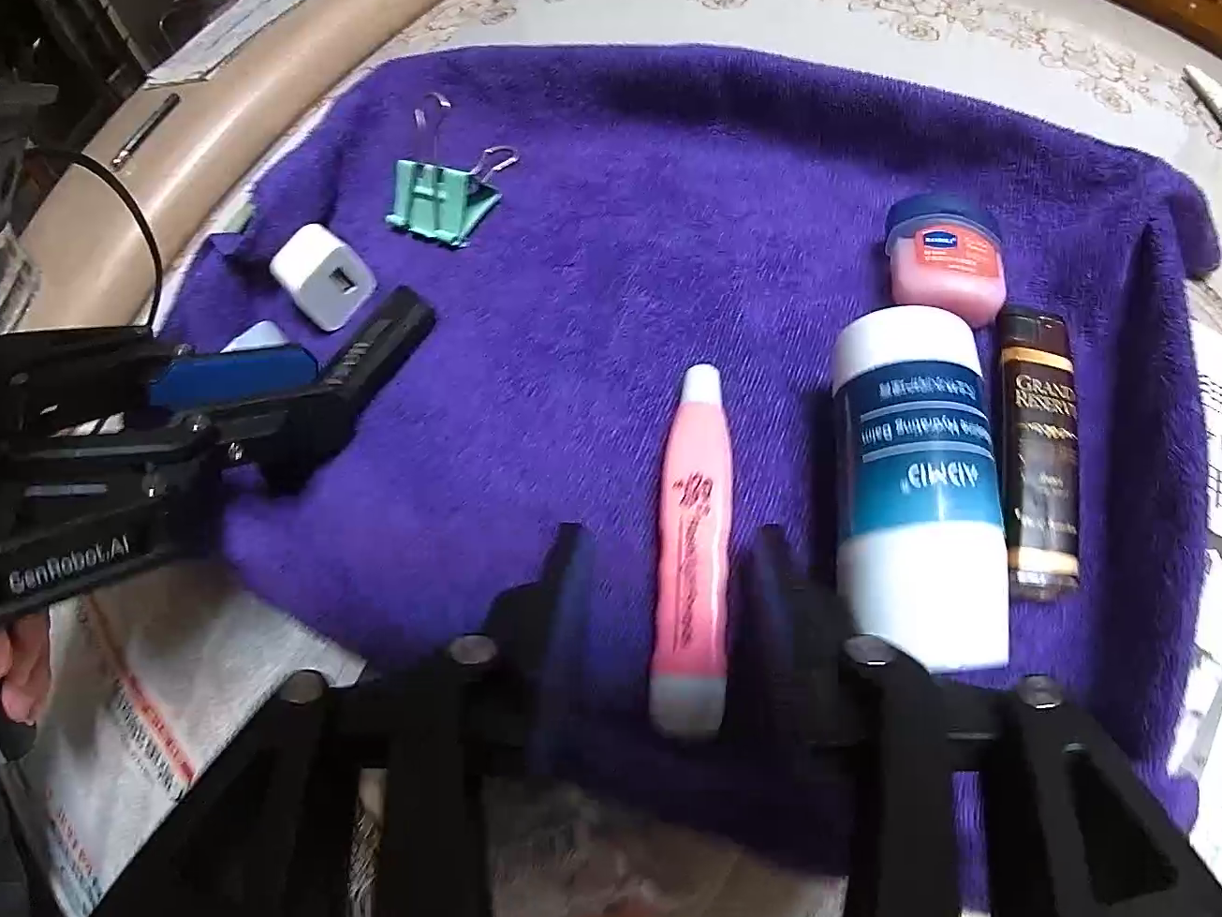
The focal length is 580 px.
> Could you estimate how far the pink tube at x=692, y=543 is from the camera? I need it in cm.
12.0 centimeters
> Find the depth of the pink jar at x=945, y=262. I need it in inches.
5.4 inches
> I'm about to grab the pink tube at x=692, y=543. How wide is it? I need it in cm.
1.5 centimeters
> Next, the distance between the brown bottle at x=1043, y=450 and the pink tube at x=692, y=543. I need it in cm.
8.8 centimeters
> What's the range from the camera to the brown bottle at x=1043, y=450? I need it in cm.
11.8 centimeters
